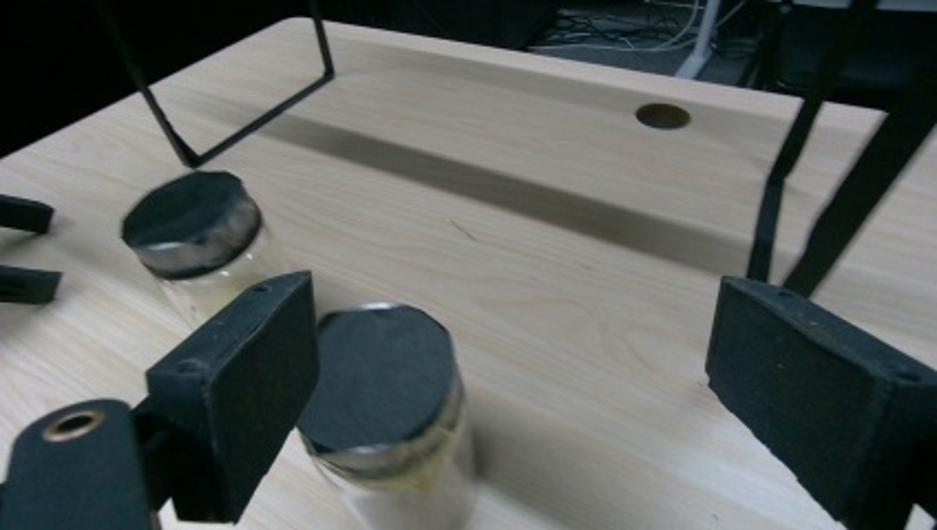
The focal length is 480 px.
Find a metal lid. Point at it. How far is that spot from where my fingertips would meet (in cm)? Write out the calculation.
Where the fingertips would meet: pixel (505, 292), depth: about 11.2 cm
Metal lid: pixel (193, 224), depth: about 20.4 cm
Forward = object depth - fingertip depth = 20.4 - 11.2 = 9.2 cm
Right of the fingertips: about -12.6 cm
Down from the fingertips: about -2.4 cm
Total distance = sqrt(forward^2 + right^2 + down^2) = sqrt(9.2^2 + (-12.6)^2 + (-2.4)^2) = 15.8 cm
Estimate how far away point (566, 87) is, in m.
0.497
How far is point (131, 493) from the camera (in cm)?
4.8
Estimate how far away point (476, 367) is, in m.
0.272
